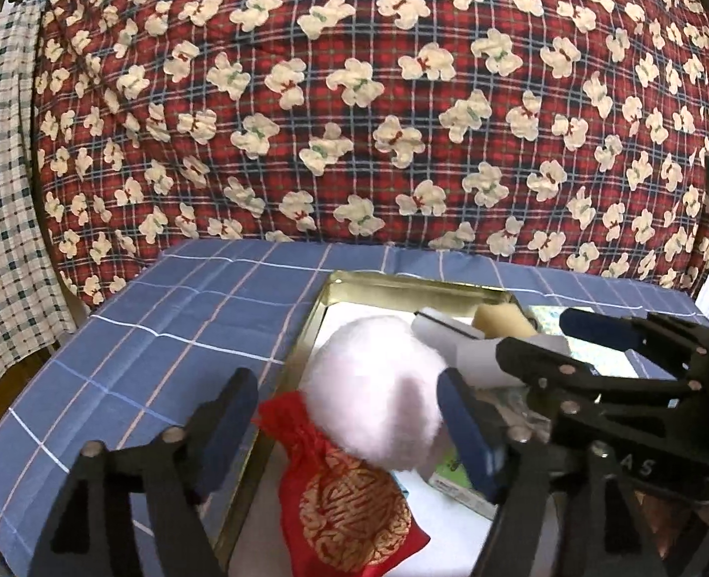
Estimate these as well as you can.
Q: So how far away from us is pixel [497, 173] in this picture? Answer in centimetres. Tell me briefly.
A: Relative to the camera, pixel [497, 173] sits at a depth of 39.9 cm.
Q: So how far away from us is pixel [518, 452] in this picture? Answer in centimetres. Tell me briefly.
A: Relative to the camera, pixel [518, 452] sits at a depth of 6.3 cm.
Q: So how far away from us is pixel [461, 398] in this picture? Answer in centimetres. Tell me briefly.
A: Relative to the camera, pixel [461, 398] sits at a depth of 9.2 cm.
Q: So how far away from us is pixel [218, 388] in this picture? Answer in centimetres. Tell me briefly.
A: Relative to the camera, pixel [218, 388] sits at a depth of 23.6 cm.
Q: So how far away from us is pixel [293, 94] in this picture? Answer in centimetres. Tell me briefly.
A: Relative to the camera, pixel [293, 94] sits at a depth of 35.6 cm.
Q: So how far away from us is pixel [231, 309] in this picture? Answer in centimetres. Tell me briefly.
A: Relative to the camera, pixel [231, 309] sits at a depth of 33.5 cm.
